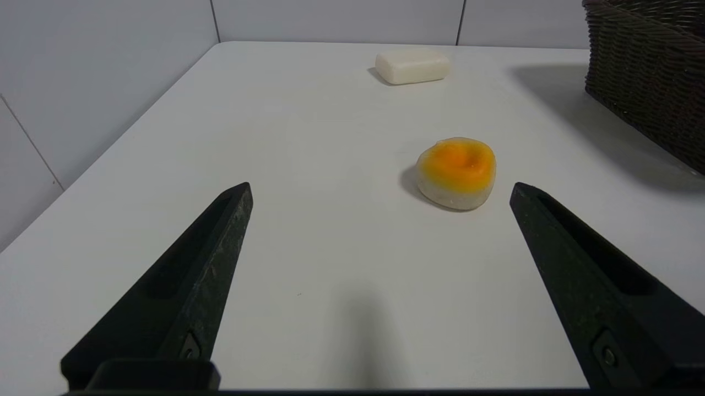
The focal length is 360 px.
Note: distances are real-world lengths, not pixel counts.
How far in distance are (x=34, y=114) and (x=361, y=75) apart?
37.4cm

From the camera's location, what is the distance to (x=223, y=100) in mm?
451

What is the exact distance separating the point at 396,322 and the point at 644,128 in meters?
0.370

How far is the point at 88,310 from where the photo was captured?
0.755ft

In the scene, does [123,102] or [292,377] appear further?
[123,102]

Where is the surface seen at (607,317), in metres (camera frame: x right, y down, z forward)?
(0.060, 0.028, 0.081)

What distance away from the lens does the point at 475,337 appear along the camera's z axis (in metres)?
0.220

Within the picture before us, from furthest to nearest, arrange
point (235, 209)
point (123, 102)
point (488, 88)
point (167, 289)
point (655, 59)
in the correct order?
point (488, 88), point (123, 102), point (655, 59), point (235, 209), point (167, 289)

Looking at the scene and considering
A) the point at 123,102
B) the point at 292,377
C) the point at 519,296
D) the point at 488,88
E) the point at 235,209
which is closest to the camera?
the point at 235,209

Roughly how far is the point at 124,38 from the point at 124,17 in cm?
2.3

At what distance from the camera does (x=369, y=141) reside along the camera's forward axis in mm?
381

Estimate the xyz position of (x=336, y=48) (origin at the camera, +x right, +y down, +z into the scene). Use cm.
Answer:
(-2.2, -24.9, 60.2)

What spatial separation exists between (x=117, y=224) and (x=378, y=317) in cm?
22.1

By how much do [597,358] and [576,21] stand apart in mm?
693

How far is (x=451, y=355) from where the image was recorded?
212 millimetres

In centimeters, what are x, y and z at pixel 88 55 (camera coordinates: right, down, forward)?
(-25.7, -13.8, 34.7)

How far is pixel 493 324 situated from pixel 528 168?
0.185m

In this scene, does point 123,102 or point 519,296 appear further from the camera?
point 123,102

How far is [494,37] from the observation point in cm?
61.7

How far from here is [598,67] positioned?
0.435 metres

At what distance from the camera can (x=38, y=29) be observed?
0.288 meters

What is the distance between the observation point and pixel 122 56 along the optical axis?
1.297 feet

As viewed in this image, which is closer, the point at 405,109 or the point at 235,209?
the point at 235,209
